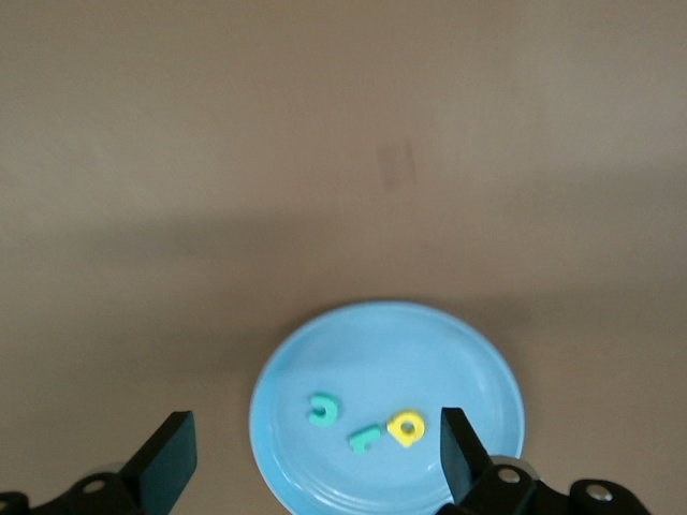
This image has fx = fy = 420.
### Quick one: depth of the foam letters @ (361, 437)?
About 32.6 cm

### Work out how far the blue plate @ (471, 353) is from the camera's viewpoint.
About 30.7 cm

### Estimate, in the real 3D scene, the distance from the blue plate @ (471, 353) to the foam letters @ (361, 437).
About 10.9 cm

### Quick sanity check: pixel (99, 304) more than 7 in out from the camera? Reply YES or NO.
YES

